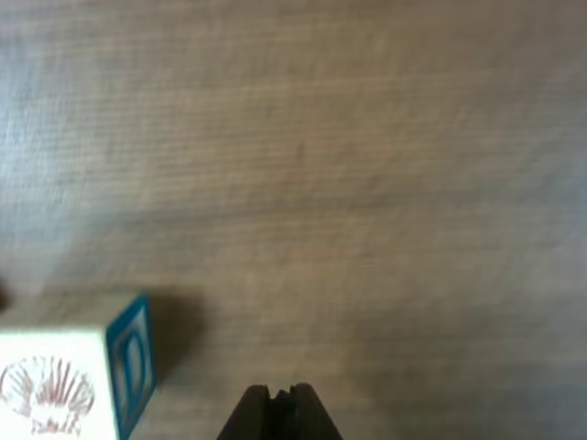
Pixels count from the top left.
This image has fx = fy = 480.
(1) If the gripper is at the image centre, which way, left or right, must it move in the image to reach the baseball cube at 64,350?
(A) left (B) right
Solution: A
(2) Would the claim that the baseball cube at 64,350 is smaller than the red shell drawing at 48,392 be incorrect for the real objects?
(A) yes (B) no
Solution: A
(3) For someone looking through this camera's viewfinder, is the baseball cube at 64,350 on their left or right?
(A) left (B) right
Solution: A
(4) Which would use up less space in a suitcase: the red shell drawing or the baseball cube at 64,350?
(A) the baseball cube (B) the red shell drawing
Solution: B
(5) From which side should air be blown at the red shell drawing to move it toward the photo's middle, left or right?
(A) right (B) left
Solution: B
